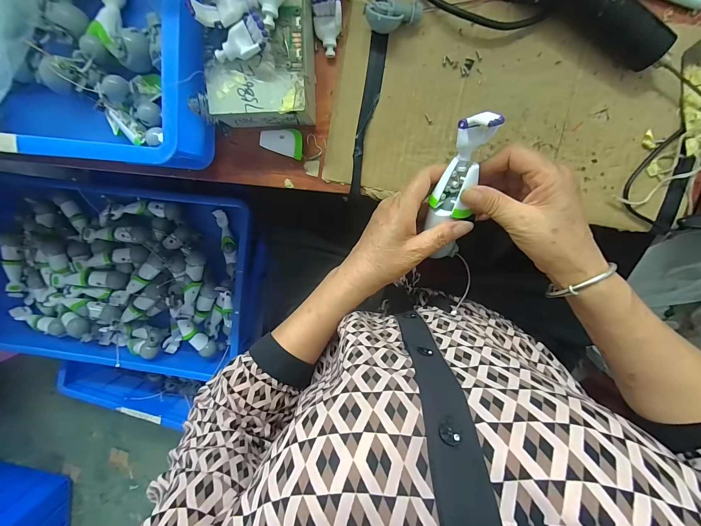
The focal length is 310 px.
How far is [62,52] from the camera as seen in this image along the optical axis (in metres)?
0.314

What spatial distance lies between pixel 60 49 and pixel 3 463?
190.0cm

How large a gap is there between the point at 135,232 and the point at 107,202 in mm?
77

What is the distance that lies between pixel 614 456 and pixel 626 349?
157 millimetres

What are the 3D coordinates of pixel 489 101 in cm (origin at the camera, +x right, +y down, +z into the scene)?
(14.1, -16.4, 31.7)

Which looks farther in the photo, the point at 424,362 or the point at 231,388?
the point at 231,388

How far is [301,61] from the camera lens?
0.914ft

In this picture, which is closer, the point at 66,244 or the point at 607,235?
the point at 607,235

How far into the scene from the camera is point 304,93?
28.6 cm

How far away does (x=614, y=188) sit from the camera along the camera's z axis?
12.45 inches

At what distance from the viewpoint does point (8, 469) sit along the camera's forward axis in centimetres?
131.1

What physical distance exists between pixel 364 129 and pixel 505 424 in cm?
28.7

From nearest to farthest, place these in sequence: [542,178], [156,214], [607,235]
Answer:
[542,178] → [607,235] → [156,214]

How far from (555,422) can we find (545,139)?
0.281 meters

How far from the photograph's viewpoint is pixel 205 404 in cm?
29.9

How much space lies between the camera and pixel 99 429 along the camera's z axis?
51.48 inches

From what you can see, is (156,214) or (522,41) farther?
(156,214)

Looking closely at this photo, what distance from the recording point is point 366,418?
0.534 ft

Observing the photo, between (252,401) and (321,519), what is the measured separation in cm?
17.9

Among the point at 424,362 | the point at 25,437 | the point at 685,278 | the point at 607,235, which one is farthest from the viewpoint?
the point at 25,437

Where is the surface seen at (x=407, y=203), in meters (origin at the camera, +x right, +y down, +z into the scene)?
(0.050, -0.052, 0.272)

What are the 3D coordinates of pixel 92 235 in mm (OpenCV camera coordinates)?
(-530, -57, 643)

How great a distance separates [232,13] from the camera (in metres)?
0.266
